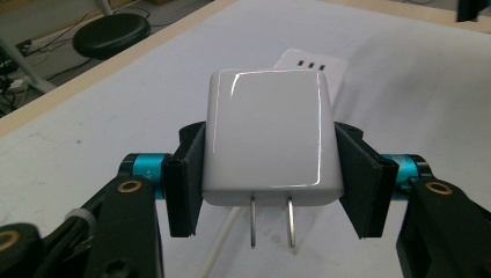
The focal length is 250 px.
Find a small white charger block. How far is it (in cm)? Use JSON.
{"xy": [271, 156], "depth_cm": 9.1}
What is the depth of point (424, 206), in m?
0.062
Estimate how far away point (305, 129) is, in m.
0.096
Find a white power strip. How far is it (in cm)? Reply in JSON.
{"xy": [297, 59], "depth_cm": 33.6}
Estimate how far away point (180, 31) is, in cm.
48.6
